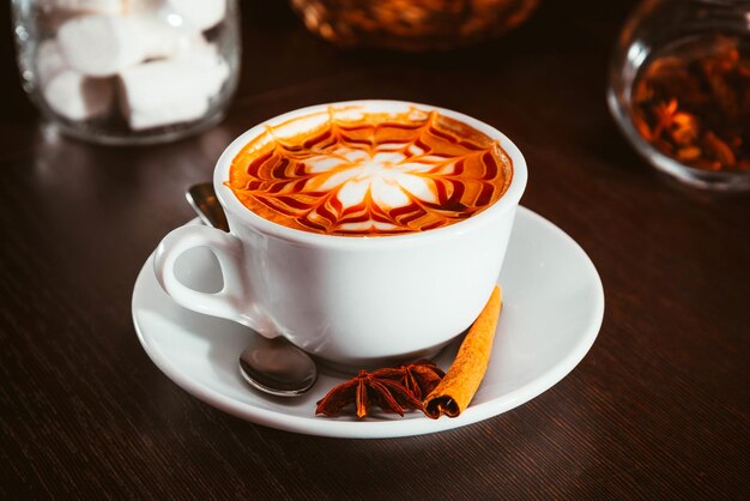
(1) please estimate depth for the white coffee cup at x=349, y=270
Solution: Approximately 39.5 cm.
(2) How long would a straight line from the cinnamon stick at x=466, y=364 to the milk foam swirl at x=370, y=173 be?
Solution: Approximately 7.1 cm.
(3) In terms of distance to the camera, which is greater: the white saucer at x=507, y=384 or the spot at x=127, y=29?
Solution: The spot at x=127, y=29.
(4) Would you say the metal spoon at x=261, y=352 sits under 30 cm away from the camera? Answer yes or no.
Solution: No.
